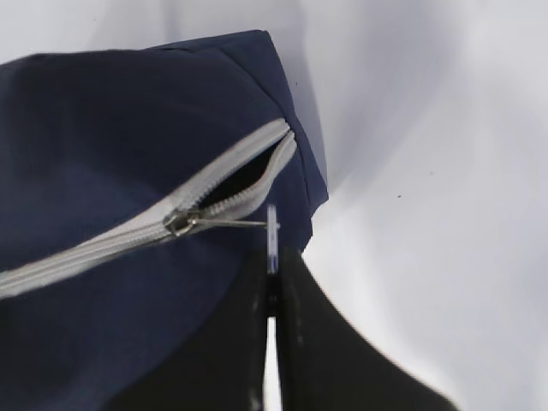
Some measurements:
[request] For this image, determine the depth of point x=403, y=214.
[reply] 31cm
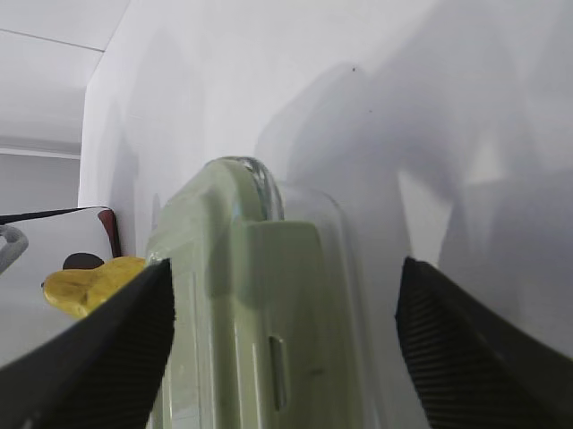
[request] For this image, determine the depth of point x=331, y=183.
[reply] 19cm
